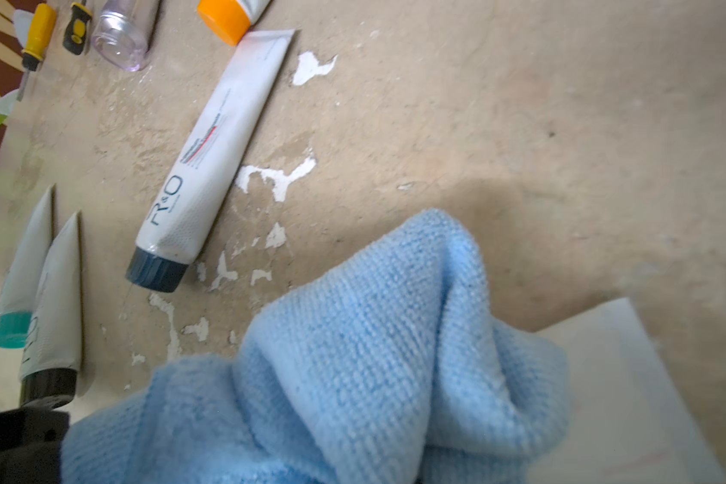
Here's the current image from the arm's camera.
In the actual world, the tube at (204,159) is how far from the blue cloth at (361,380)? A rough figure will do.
16 centimetres.

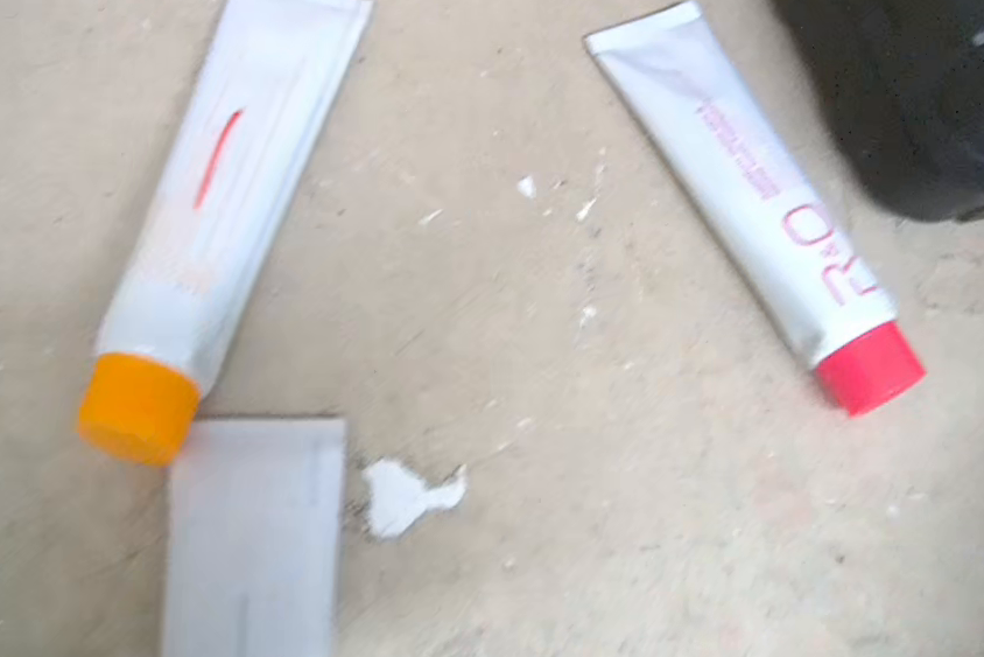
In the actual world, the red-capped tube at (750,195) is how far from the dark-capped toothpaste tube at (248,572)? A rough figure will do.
19 centimetres.

